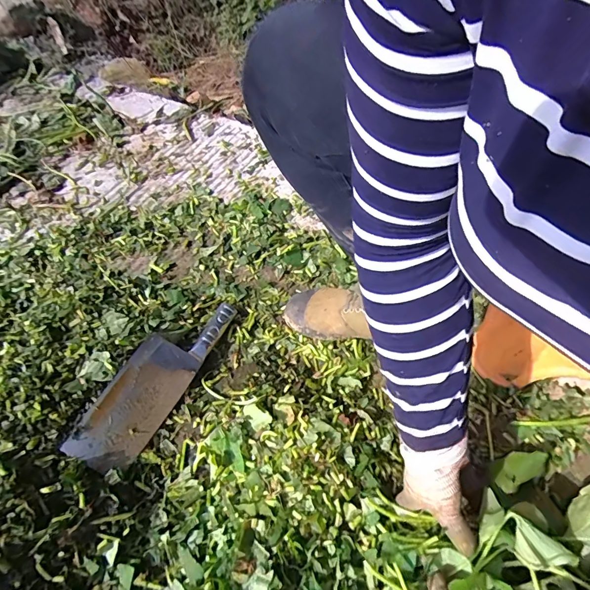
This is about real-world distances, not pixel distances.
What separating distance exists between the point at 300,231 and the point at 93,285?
0.405 meters

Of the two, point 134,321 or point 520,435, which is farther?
point 134,321

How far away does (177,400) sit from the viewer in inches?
22.26

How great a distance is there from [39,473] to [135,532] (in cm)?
13.4

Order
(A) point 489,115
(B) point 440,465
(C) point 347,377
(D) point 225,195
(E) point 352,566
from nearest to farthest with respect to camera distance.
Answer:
(A) point 489,115 → (B) point 440,465 → (E) point 352,566 → (C) point 347,377 → (D) point 225,195

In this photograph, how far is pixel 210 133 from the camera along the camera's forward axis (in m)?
1.043

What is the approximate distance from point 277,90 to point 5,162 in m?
0.852

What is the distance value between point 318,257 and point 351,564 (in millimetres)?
481

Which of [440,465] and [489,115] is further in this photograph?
[440,465]

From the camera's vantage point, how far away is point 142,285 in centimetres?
70.5

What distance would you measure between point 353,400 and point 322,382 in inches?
2.13

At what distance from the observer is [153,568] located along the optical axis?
0.448 meters

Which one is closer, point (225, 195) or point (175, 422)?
point (175, 422)

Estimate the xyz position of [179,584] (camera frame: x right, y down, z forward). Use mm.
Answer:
(-131, 330, 439)

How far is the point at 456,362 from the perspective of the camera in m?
0.342

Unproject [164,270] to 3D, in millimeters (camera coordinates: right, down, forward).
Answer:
(-253, -49, 751)

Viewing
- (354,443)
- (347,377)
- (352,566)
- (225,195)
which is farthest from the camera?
(225,195)

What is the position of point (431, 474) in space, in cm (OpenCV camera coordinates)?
(13.5, 17.7, 38.1)

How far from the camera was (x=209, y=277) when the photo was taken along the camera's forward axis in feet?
2.414

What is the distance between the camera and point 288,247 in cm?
74.8

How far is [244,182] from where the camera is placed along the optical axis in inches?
35.95

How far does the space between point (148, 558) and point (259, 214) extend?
611 millimetres

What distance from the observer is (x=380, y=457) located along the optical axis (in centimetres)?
51.6
